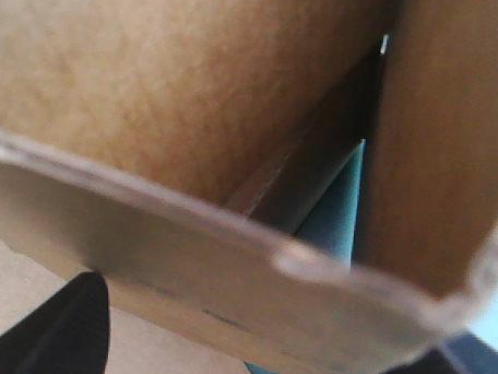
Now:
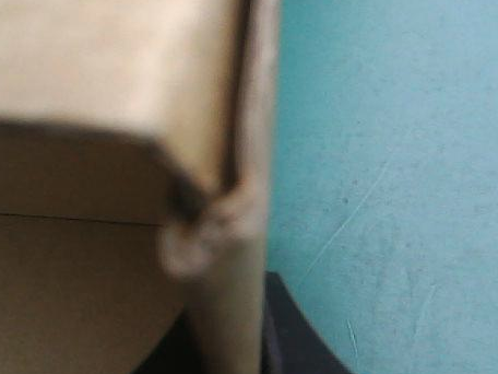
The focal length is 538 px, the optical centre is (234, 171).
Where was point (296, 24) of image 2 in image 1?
out of view
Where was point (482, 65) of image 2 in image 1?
out of view
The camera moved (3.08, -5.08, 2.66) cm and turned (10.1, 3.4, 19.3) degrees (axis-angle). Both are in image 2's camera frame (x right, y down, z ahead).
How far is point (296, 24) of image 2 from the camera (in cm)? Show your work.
Same point in image 1: out of view, so can't triangulate
Depth by eye ≈ 27.6 cm
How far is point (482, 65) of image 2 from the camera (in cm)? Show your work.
Same point in image 1: out of view, so can't triangulate
Depth by eye ≈ 24.5 cm
